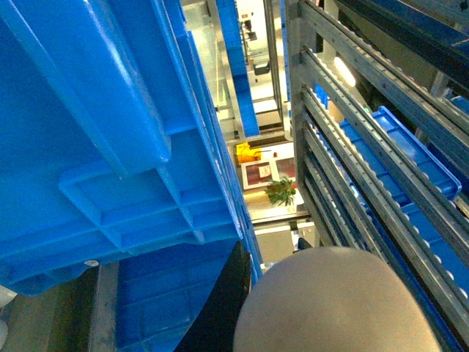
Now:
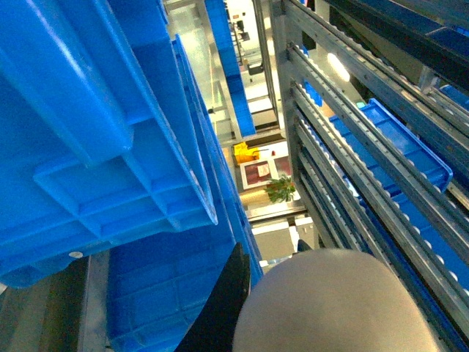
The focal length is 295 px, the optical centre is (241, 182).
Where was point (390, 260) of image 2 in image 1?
[396, 272]
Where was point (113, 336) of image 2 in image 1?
[121, 346]
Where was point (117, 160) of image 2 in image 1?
[149, 171]
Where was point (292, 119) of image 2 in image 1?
[301, 123]
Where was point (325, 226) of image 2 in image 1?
[327, 232]
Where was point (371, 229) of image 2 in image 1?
[377, 239]
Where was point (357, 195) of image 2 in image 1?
[364, 203]
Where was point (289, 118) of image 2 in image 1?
[297, 122]
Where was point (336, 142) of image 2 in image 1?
[346, 149]
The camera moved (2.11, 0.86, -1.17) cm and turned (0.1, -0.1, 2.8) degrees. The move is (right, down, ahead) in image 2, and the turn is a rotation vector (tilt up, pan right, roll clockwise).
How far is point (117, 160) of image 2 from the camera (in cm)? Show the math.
In image 1: (149, 171)
Lens distortion: small
Corrected for the turn = (149, 171) rotated by (-0.1, 0.1, -2.8) degrees = (149, 176)
Disparity in x = 149 - 117 = 32 px
Pixels from centre = 149 - 241 = -92 px
Depth = (focal length * move right - pixels from centre * move ahead) / disparity = (295 * 2.11 - (-92) * (-1.17)) / 32 = (622.45 - 107.64) / 32 = 514.81 / 32 = 16.1 cm
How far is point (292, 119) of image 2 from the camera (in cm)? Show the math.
In image 1: (301, 123)
Lens distortion: small
Corrected for the turn = (301, 123) rotated by (-0.1, 0.1, -2.8) degrees = (299, 121)
Disparity in x = 299 - 292 = 7 px, too small to triangulate
Estimated depth: about 108.6 cm
